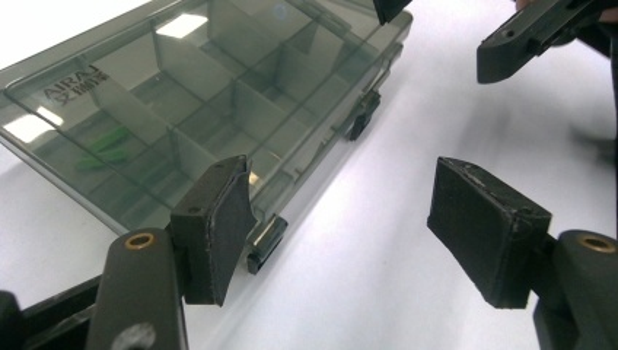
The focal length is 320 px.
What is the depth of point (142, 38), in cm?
18.9
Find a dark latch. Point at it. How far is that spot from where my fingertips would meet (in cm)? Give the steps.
Where the fingertips would meet: pixel (337, 180), depth: about 11.2 cm
Dark latch: pixel (266, 242), depth: about 15.0 cm
Forward = object depth - fingertip depth = 15.0 - 11.2 = 3.8 cm
Right of the fingertips: about -3.0 cm
Down from the fingertips: about 3.0 cm
Total distance = sqrt(forward^2 + right^2 + down^2) = sqrt(3.8^2 + (-3.0)^2 + 3.0^2) = 5.7 cm
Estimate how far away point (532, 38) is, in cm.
13.1
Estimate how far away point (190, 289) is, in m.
0.075
